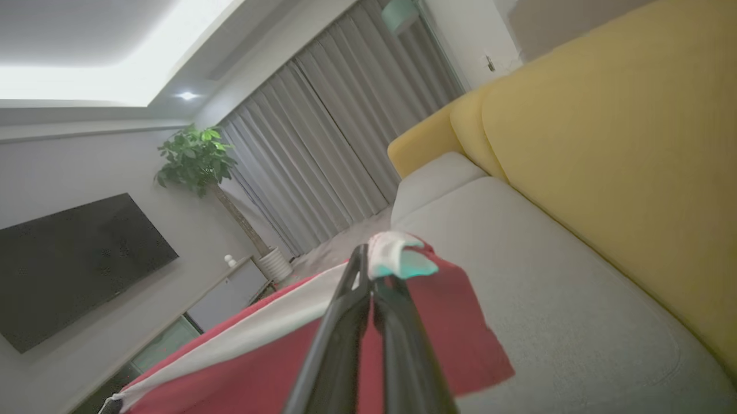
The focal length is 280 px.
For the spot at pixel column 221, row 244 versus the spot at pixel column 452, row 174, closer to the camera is the spot at pixel column 452, row 174.
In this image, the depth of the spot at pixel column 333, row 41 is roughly 10.2 feet.
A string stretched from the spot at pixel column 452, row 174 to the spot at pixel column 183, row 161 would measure 9.0 feet.
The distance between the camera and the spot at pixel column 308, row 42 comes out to 10.1 feet.
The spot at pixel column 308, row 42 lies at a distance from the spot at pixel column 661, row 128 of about 11.7 feet.
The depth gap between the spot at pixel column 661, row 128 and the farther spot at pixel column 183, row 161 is 8.5 feet.
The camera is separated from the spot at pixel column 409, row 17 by 8.2 feet.
